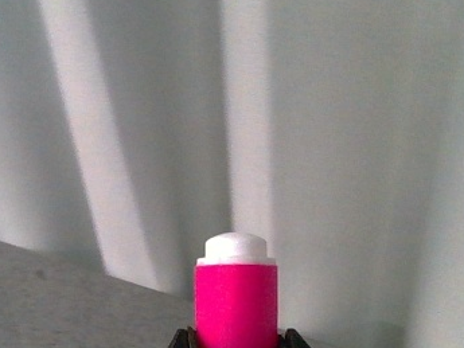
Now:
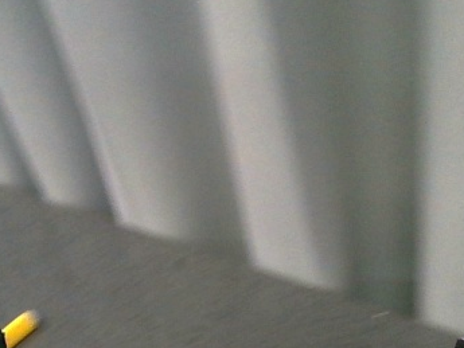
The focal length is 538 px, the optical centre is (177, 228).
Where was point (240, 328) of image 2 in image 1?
[93, 329]
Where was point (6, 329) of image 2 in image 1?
out of view
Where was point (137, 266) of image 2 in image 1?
[0, 278]
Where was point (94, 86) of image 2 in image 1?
out of view
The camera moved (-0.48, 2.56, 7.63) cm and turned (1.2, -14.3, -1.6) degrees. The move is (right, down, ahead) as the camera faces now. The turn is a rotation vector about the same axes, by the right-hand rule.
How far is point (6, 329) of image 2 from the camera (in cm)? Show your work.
In image 1: out of view, so can't triangulate
Estimated depth: about 47.7 cm
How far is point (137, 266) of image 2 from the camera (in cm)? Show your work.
In image 1: (0, 278)
Lens distortion: small
Without the rotation = (0, 278) rotated by (-1.2, 14.3, 1.6) degrees = (139, 284)
Disparity in y = 284 - 266 = 18 px
Pixels from centre = 284 - 228 = 56 px
Depth = (focal length * move down - pixels from centre * move ahead) / disparity = (538 * 2.56 - 56 * 7.63) / 18 = (1377.28 - 427.28) / 18 = 950 / 18 = 52.8 cm
